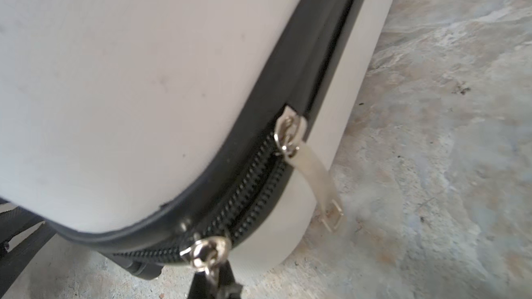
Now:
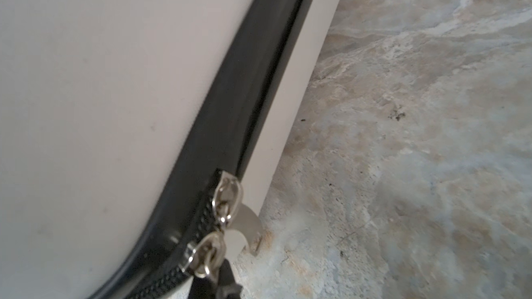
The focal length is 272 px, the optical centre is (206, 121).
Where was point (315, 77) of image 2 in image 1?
[370, 67]
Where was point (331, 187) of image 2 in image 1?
[400, 158]
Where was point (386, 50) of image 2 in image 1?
[439, 39]
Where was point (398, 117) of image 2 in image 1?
[462, 91]
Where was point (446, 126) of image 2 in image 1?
[517, 94]
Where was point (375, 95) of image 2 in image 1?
[435, 76]
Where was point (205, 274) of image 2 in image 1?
on the gripper
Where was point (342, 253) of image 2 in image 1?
[423, 219]
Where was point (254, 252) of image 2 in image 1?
[324, 224]
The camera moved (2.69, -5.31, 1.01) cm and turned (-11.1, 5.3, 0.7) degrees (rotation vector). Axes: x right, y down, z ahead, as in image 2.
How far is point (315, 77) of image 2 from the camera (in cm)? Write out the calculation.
In image 1: (370, 67)
Lens distortion: small
With the camera's turn undone = (370, 67) rotated by (11.1, -5.3, -0.7) degrees = (345, 12)
Disparity in y = 12 - 77 = -65 px
Pixels from centre = 12 - 121 = -109 px
Depth = (focal length × move down - pixels from centre × move ahead) / disparity = (272 × (-5.31) - (-109) × 1.01) / (-65) = (-1444.32 - (-110.09)) / (-65) = -1334.23 / (-65) = 20.5 cm
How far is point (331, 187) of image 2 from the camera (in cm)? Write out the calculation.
In image 1: (400, 158)
Lens distortion: small
With the camera's turn undone = (400, 158) rotated by (11.1, -5.3, -0.7) degrees = (363, 102)
Disparity in y = 102 - 187 = -85 px
Pixels from centre = 102 - 121 = -19 px
Depth = (focal length × move down - pixels from centre × move ahead) / disparity = (272 × (-5.31) - (-19) × 1.01) / (-85) = (-1444.32 - (-19.19)) / (-85) = -1425.13 / (-85) = 16.8 cm
